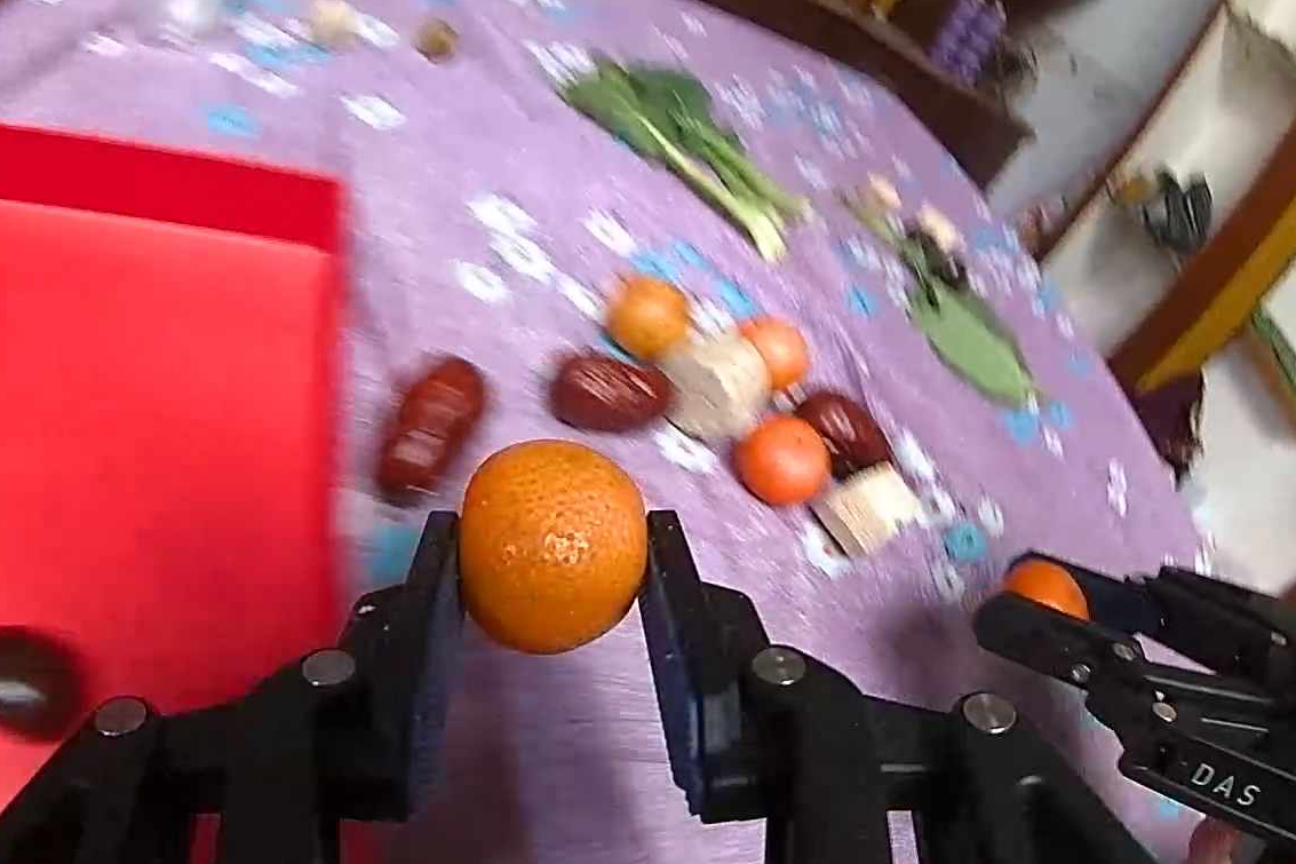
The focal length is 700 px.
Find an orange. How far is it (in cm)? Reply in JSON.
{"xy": [553, 518], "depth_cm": 9.9}
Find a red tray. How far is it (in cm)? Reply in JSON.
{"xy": [44, 374], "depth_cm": 16.8}
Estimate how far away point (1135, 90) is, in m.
1.199
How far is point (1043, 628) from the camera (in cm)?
14.9
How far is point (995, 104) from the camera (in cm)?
140.5
